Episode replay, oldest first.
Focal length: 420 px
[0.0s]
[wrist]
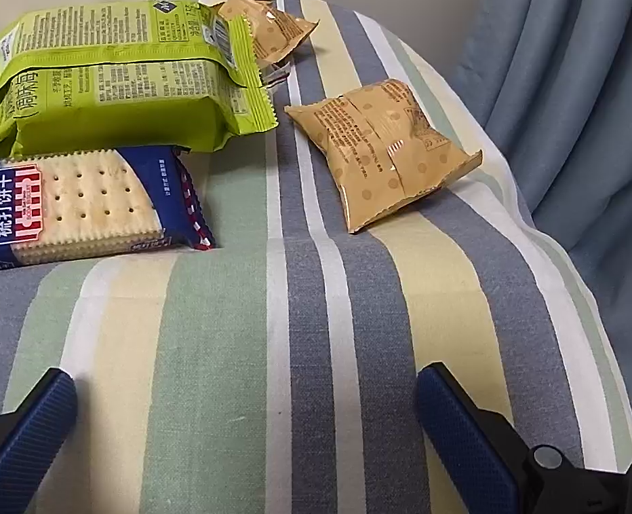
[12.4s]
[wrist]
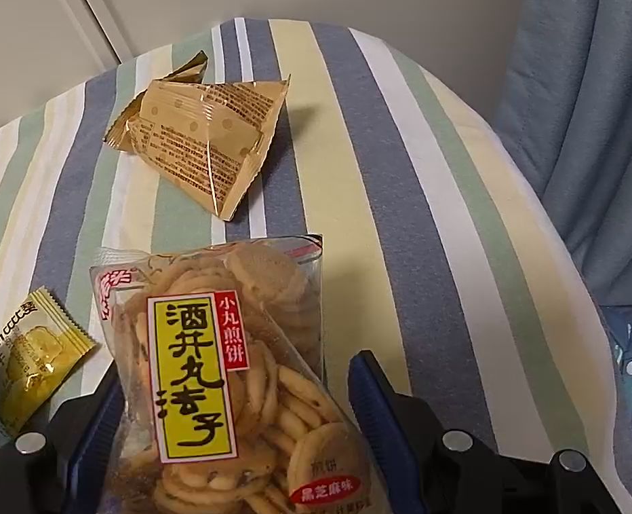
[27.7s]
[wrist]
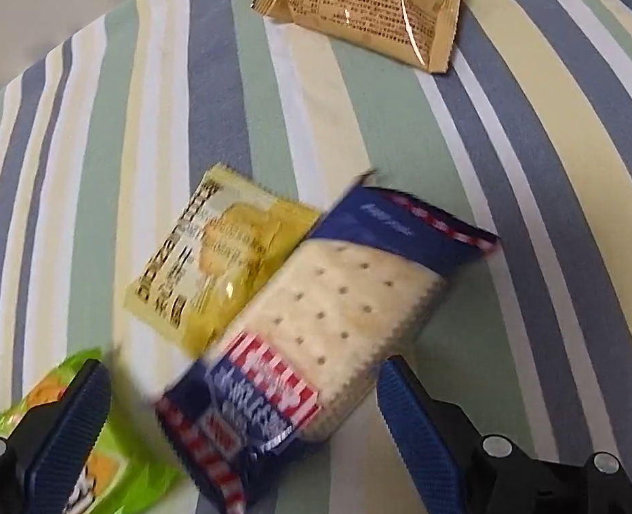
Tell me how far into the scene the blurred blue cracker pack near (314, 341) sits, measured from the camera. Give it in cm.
12.0 centimetres.
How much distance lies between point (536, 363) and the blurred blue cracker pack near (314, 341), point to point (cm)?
7.4 centimetres.
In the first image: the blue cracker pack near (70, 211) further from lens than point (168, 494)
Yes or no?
Yes.
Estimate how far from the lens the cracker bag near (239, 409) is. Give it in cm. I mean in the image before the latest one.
8.7 centimetres.
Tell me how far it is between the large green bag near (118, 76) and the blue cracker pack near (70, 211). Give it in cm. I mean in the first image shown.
5.9 centimetres.
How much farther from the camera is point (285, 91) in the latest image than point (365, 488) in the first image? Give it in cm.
8.8 centimetres.
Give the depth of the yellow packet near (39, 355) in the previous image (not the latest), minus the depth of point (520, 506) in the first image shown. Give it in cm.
9.5 centimetres.
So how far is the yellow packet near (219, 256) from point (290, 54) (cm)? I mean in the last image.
11.3 centimetres.
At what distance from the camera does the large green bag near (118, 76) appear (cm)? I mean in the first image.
14.4 centimetres.
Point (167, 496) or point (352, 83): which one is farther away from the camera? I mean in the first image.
Point (352, 83).
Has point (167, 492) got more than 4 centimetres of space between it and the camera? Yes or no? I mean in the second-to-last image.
Yes.
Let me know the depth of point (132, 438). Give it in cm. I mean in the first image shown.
9.4 centimetres.
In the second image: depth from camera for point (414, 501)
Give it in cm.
6.9 centimetres.
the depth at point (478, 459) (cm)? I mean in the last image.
7.3 centimetres.
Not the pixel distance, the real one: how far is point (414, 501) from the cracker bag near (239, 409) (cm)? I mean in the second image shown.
4.3 centimetres.
